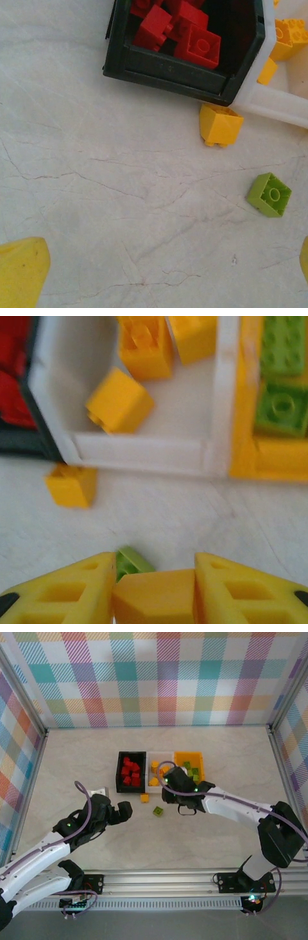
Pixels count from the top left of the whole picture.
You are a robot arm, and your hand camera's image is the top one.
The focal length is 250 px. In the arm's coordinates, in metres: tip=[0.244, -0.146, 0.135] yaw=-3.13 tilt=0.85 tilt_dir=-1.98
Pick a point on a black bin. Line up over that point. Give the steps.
Black bin: pixel (163, 70)
Where the gripper would land: (108, 241)
Error right in the picture ≈ 0.027 m
Error up in the picture ≈ 0.135 m
Picture right, in the arm's axes = (cos(yaw), sin(yaw)) = (cos(-3.13), sin(-3.13)) = (-1.000, -0.012)
Picture up, in the arm's axes = (-sin(yaw), cos(yaw)) = (0.012, -1.000)
Move = error right * picture right + error up * picture up = 0.027 * (-1.000, -0.012) + 0.135 * (0.012, -1.000) = (-0.025, -0.135) m
New position = tip + move = (0.244, -0.146) + (-0.025, -0.135) = (0.219, -0.281) m
Distance to move = sqrt((-0.025)^2 + (-0.135)^2) = 0.137 m
Lined up to begin with (within 0.02 m)? 0.137 >= 0.02, so no
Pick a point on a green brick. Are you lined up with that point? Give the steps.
Green brick: pixel (270, 194)
Where the gripper would land: (108, 241)
Error right in the picture ≈ 0.149 m
Error up in the picture ≈ 0.042 m
Picture right, in the arm's axes = (cos(yaw), sin(yaw)) = (cos(-3.13), sin(-3.13)) = (-1.000, -0.012)
Picture up, in the arm's axes = (-sin(yaw), cos(yaw)) = (0.012, -1.000)
Move = error right * picture right + error up * picture up = 0.149 * (-1.000, -0.012) + 0.042 * (0.012, -1.000) = (-0.148, -0.044) m
New position = tip + move = (0.244, -0.146) + (-0.148, -0.044) = (0.096, -0.190) m
Distance to move = sqrt((-0.148)^2 + (-0.044)^2) = 0.154 m
Lined up (within 0.02 m)? 0.154 >= 0.02, so no
